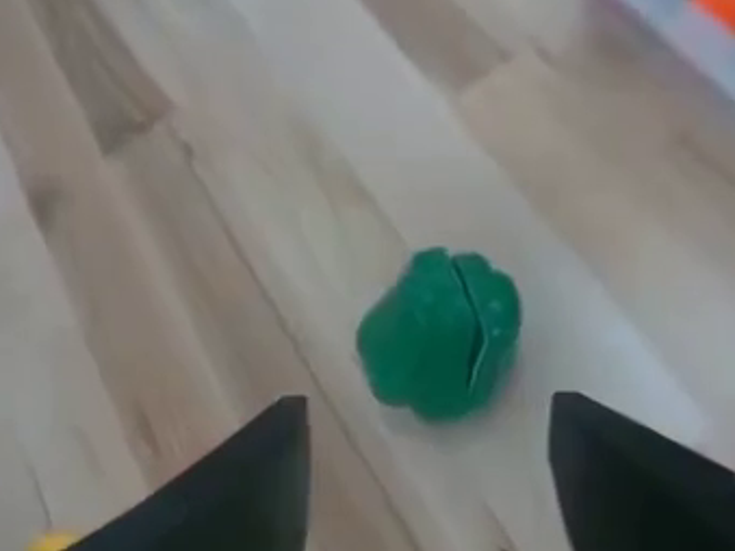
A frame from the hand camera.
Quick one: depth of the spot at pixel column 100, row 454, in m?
around 0.27m
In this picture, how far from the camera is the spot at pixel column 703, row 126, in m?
around 0.24m
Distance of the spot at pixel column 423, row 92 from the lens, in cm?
around 28cm
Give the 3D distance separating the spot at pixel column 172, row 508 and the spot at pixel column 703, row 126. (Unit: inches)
around 9in
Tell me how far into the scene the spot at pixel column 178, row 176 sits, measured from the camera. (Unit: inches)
around 12in
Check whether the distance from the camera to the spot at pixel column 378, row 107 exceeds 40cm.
no
